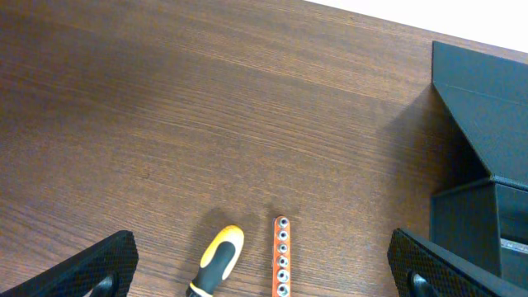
Input: What is the lateral distance, with direction, from the gripper tips to the yellow-and-black screwdriver at (223, 252)? In cm, please. No need to be exact.
Output: left: 4 cm
Input: Is the gripper going to be short of the yellow-and-black screwdriver at (223, 252) even after moving 30 cm in the direction it points? Reply YES or NO.
Output: NO
Input: What's the vertical misalignment between the gripper heading and the yellow-and-black screwdriver at (223, 252), seen in the wrist cam? In cm, please. No need to be exact.
Output: down: 12 cm
